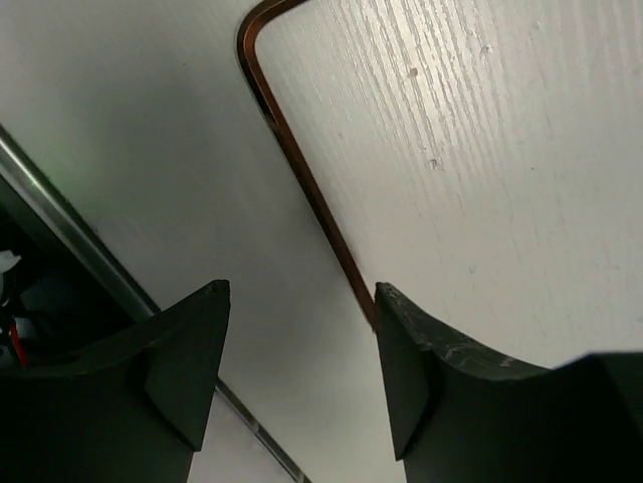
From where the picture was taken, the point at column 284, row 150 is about 14.7 cm away.
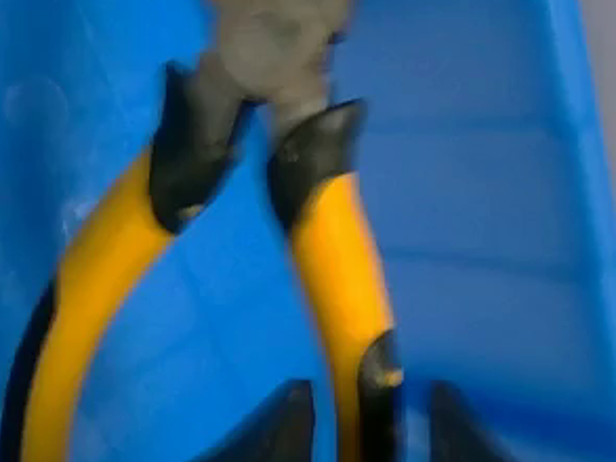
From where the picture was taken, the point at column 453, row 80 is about 19.4 cm away.
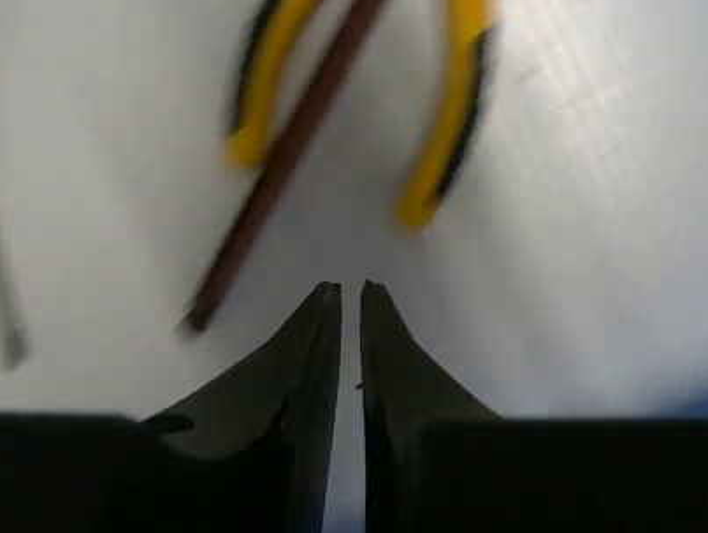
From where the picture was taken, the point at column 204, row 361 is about 22.5 cm away.
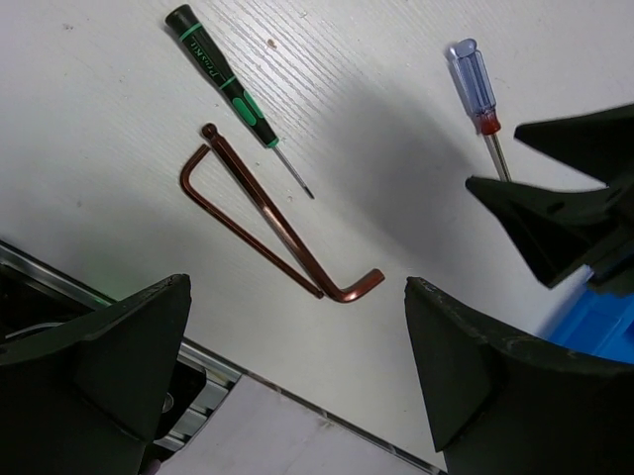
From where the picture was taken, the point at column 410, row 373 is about 36.6 cm away.
